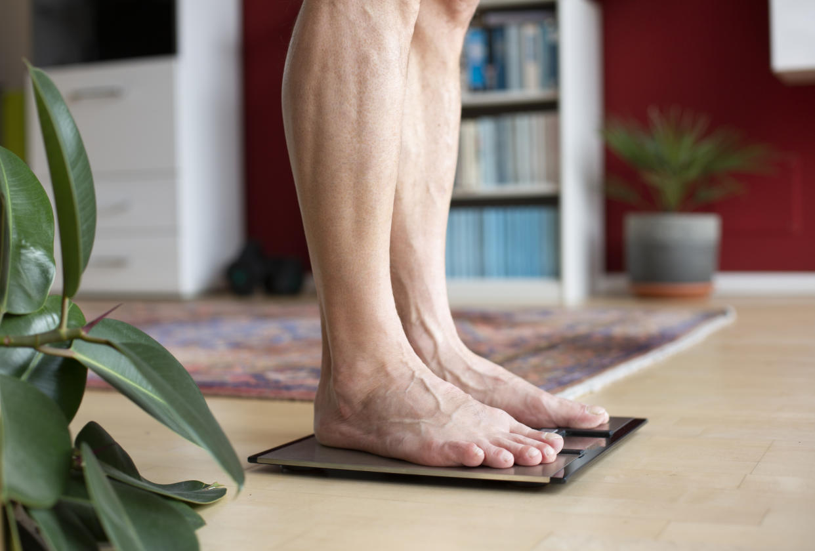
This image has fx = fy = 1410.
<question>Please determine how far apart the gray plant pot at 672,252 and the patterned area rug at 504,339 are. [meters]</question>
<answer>1.083</answer>
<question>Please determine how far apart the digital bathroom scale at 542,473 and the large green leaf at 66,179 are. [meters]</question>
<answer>0.507</answer>
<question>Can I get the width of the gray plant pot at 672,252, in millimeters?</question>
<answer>218</answer>
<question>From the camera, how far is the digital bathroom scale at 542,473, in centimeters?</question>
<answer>130.0</answer>
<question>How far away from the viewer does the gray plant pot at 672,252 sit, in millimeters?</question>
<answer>3301</answer>
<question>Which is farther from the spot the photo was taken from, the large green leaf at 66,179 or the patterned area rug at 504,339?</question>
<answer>patterned area rug</answer>
